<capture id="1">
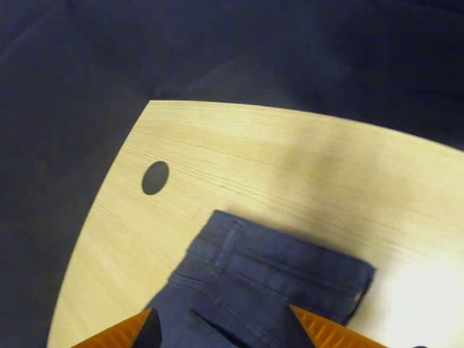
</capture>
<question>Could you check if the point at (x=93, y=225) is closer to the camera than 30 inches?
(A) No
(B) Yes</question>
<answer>(B)</answer>
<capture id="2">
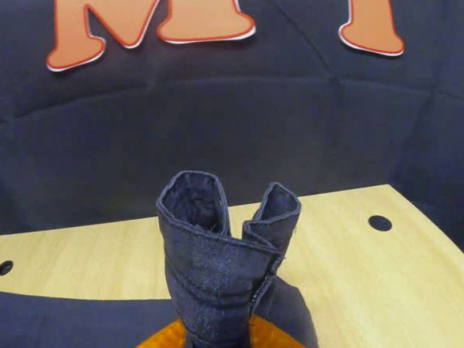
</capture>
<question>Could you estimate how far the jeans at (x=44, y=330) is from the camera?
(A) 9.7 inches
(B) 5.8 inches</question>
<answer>(A)</answer>
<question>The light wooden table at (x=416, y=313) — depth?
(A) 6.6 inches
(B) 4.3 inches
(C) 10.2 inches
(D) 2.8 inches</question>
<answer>(C)</answer>
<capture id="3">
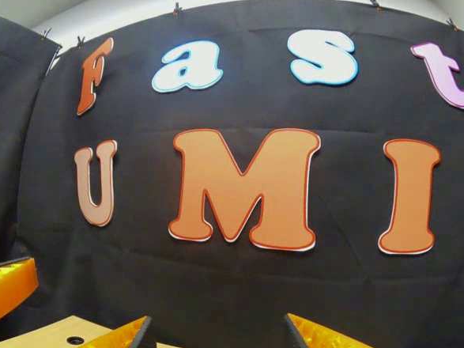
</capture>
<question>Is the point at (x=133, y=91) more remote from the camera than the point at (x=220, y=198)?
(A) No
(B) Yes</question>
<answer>(B)</answer>
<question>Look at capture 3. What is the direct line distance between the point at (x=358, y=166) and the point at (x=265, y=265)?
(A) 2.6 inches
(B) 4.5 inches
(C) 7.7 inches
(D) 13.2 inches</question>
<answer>(D)</answer>
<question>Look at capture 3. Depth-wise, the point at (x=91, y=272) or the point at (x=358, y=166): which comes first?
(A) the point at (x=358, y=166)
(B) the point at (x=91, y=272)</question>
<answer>(A)</answer>
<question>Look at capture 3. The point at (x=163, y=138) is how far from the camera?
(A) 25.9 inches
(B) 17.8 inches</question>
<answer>(A)</answer>
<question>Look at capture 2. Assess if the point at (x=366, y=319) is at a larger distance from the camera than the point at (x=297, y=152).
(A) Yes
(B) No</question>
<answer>(B)</answer>
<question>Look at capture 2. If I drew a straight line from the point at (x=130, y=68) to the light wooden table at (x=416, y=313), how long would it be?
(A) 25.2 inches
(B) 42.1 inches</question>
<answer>(A)</answer>
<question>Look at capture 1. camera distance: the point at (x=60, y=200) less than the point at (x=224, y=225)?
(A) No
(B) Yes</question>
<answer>(A)</answer>
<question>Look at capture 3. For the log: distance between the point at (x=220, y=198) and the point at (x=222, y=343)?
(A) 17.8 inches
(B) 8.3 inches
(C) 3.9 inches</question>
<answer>(A)</answer>
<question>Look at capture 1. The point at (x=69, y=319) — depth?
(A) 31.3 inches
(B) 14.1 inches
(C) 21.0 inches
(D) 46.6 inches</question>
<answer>(B)</answer>
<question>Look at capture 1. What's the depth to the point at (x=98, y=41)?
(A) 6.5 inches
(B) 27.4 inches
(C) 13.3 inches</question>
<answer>(C)</answer>
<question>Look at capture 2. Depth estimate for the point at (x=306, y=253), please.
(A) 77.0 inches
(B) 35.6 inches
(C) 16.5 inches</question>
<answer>(C)</answer>
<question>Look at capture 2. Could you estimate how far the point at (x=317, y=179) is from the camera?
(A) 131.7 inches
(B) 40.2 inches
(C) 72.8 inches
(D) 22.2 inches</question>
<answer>(D)</answer>
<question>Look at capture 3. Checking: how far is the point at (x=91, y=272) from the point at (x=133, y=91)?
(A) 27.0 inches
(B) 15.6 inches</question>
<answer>(A)</answer>
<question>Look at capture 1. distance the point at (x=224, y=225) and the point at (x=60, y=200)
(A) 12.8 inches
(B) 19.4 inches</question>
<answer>(A)</answer>
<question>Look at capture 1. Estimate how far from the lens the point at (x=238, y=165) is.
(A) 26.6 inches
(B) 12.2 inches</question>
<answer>(B)</answer>
